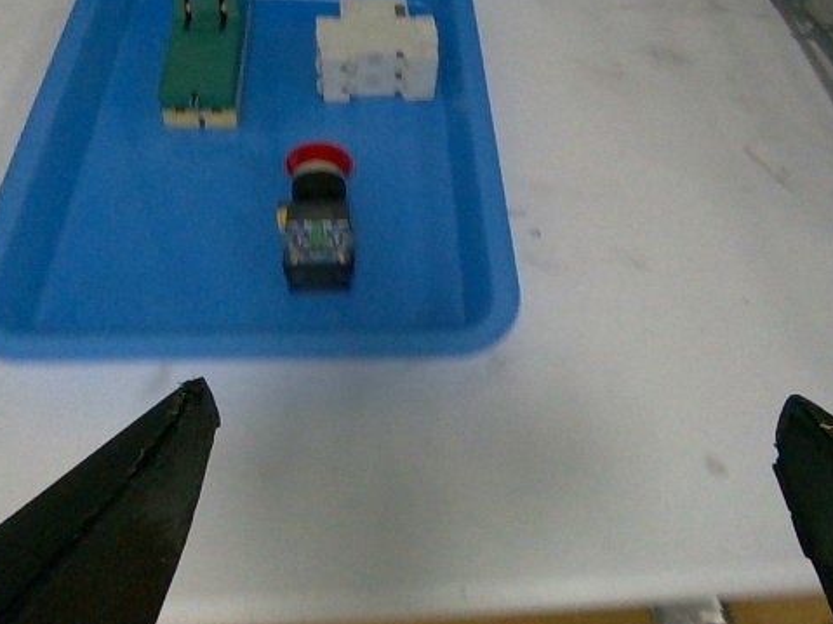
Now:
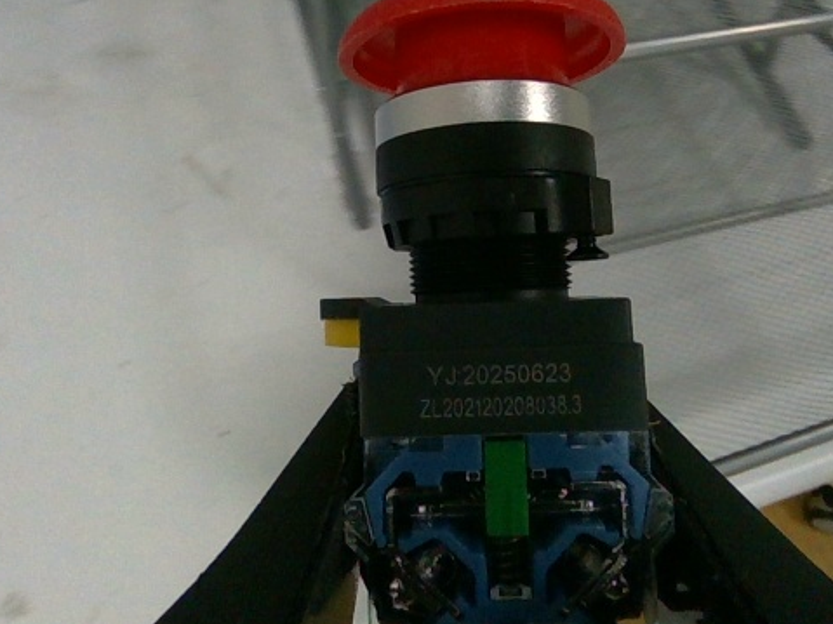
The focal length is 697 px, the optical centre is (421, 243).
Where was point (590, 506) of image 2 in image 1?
moved
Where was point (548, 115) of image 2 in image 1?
moved
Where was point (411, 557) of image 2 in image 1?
moved
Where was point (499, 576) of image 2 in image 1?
moved
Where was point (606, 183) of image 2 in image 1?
moved
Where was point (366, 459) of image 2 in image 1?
on the gripper
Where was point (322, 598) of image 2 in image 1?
on the gripper
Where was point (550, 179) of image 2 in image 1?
moved
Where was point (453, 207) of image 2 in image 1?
moved
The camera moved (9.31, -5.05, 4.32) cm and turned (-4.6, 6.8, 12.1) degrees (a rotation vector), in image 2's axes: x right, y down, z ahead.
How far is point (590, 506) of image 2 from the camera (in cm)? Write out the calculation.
Match in image 1: it moved, so can't triangulate
Estimated depth ~ 7.3 cm
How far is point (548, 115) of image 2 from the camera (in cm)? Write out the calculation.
Match in image 1: it moved, so can't triangulate
Estimated depth ~ 7.8 cm
